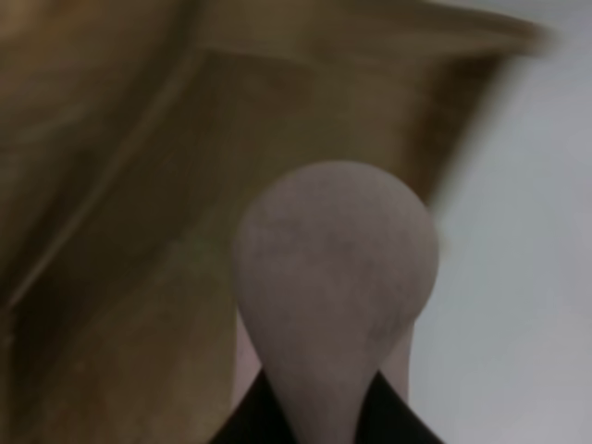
Prompt: Give me the depth of the surface at (555, 426).
Response: The camera sees the surface at (555, 426) at a depth of 12.3 in.

Prompt: Find the depth of the surface at (539, 151).
Response: The surface at (539, 151) has a depth from the camera of 13.3 in.

Prompt: does the surface at (462, 309) sit further than 5 in away from the lens
(Y/N)
Response: Y

Prompt: What distance is the surface at (544, 69) from the camera at?
Response: Looking through the camera, the surface at (544, 69) is about 13.6 in away.

Prompt: Given 20 in, is the surface at (471, 225) nearer the camera than that? (Y/N)
Response: Y

Prompt: In this picture, how far from the camera is the surface at (475, 117)?
Response: Relative to the camera, the surface at (475, 117) sits at a depth of 14.0 in.

Prompt: For the log: distance between the surface at (539, 151) and the surface at (446, 67)?
Response: The Euclidean distance from the surface at (539, 151) to the surface at (446, 67) measures 3.1 in.

Prompt: Give me the range from the camera to the surface at (446, 67).
Response: The surface at (446, 67) lies at roughly 14.4 in from the camera.

